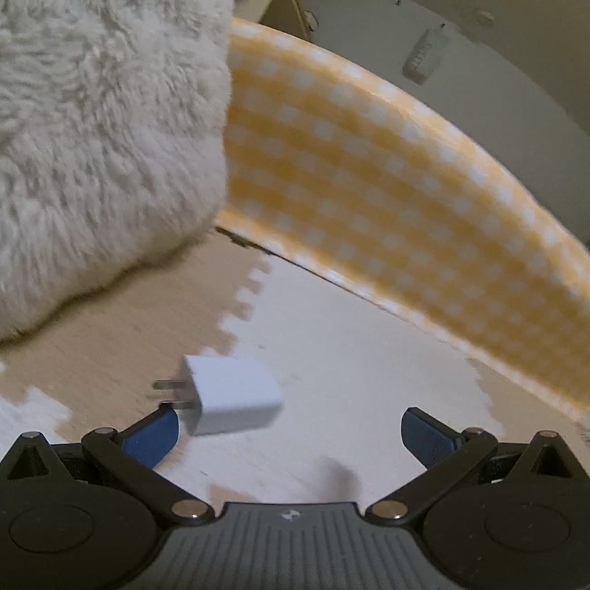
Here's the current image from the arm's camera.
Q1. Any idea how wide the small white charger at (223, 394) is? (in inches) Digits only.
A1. 2.1

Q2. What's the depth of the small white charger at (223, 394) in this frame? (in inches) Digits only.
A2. 6.1

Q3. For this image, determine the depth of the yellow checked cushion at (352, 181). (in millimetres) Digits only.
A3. 320

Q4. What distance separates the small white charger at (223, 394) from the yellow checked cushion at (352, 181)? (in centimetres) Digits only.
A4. 26.5

